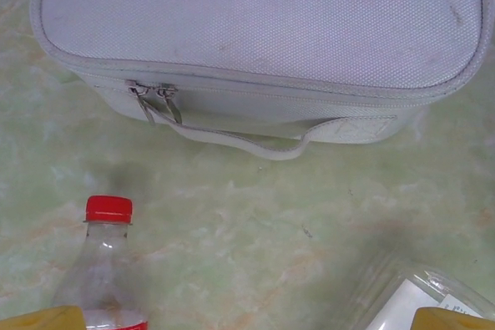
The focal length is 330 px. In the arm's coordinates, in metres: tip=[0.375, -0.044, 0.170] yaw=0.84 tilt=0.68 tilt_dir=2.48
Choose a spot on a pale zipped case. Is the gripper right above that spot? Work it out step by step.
Pale zipped case: at (259, 67)
Where the gripper would land: (258, 275)
Gap right in the picture: about 0.003 m
Gap up in the picture: about 0.111 m
Picture right, in the arm's axes = (cos(yaw), sin(yaw)) = (cos(0.84), sin(0.84)) = (0.667, 0.745)
Picture up, in the arm's axes = (-sin(yaw), cos(yaw)) = (-0.745, 0.667)
Move = gap right * picture right + gap up * picture up = 0.003 * (0.667, 0.745) + 0.111 * (-0.745, 0.667) = (-0.081, 0.076) m
Goal = tip + move = (0.375, -0.044) + (-0.081, 0.076) = (0.294, 0.032) m
Length of the move = sqrt((-0.081)^2 + 0.076^2) = 0.111 m
Lined up (within 0.02 m)? 0.111 >= 0.02, so no
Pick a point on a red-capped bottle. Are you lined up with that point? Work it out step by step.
Red-capped bottle: at (103, 292)
Where the gripper would land: (258, 275)
Gap right in the picture: about -0.118 m
Gap up in the picture: about -0.016 m
Picture right, in the arm's axes = (cos(yaw), sin(yaw)) = (cos(0.84), sin(0.84)) = (0.667, 0.745)
Picture up, in the arm's axes = (-sin(yaw), cos(yaw)) = (-0.745, 0.667)
Move = gap right * picture right + gap up * picture up = -0.118 * (0.667, 0.745) + (-0.016) * (-0.745, 0.667) = (-0.067, -0.099) m
Goal = tip + move = (0.375, -0.044) + (-0.067, -0.099) = (0.308, -0.143) m
Length of the move = sqrt((-0.067)^2 + (-0.099)^2) = 0.120 m
Lined up (within 0.02 m)? 0.120 >= 0.02, so no
